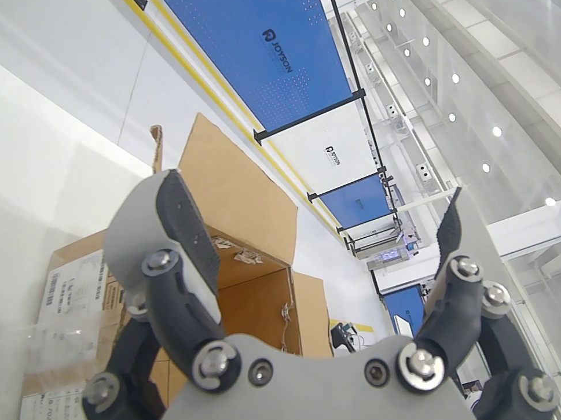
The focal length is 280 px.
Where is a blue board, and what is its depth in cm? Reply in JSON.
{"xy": [250, 7], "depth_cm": 184.5}
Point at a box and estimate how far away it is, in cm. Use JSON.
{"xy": [268, 302], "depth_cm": 50.4}
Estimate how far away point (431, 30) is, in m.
7.672
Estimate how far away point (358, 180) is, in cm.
369.3
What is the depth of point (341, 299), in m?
3.675
